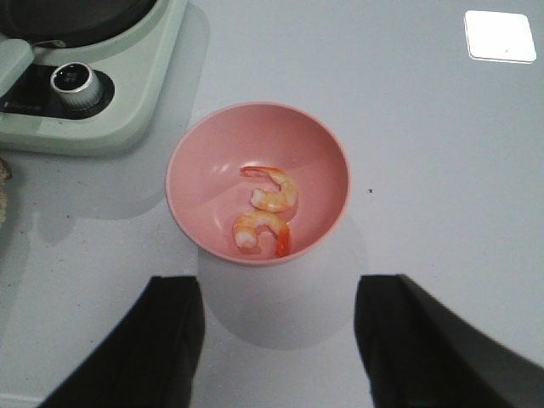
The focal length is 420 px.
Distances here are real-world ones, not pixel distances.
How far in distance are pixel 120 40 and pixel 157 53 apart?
0.03 metres

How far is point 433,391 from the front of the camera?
7.6 centimetres

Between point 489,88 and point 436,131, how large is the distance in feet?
0.26

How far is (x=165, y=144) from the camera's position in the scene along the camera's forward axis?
1.274 feet

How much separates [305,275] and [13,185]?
264 millimetres

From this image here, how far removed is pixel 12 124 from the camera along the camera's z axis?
0.32 meters

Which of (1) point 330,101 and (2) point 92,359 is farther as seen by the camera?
(1) point 330,101

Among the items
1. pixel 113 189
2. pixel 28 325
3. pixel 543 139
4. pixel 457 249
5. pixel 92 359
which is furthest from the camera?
pixel 543 139

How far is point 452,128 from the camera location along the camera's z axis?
39.7cm

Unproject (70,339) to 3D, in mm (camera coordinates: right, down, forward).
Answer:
(-147, 107, 311)

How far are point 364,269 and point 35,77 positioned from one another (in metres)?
0.31

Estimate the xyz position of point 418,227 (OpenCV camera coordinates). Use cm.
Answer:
(12.5, 2.8, 35.1)

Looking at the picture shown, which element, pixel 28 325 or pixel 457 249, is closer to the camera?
pixel 28 325

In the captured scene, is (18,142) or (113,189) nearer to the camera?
(18,142)

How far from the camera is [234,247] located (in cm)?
33.0

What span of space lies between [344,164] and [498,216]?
15.0cm

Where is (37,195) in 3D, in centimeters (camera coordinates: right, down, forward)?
(-19.9, 0.2, 36.3)

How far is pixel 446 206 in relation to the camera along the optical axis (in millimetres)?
360

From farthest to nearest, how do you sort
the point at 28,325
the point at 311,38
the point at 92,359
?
the point at 311,38 → the point at 28,325 → the point at 92,359

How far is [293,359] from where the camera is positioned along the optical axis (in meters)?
0.31

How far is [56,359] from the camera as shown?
1.001 ft

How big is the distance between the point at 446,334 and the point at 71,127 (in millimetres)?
313

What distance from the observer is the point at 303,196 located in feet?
1.14
